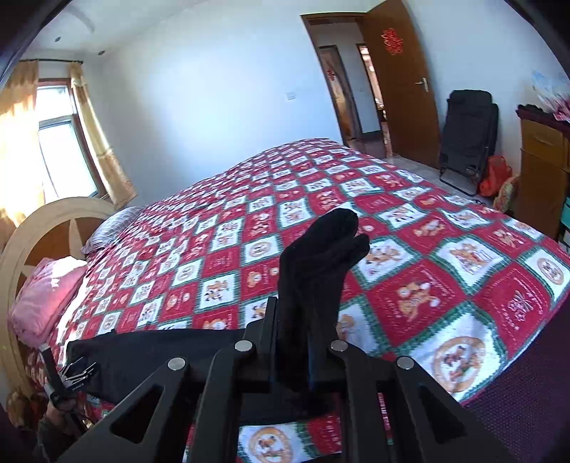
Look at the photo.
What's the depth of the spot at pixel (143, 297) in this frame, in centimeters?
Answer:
48.1 cm.
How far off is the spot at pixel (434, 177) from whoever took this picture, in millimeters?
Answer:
1783 mm.
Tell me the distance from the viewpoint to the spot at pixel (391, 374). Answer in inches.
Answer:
2.4 in.
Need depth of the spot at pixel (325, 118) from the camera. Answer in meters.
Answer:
2.203 m.
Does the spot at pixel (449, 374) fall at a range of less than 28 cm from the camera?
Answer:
Yep.
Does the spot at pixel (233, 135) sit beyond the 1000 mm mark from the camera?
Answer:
Yep.
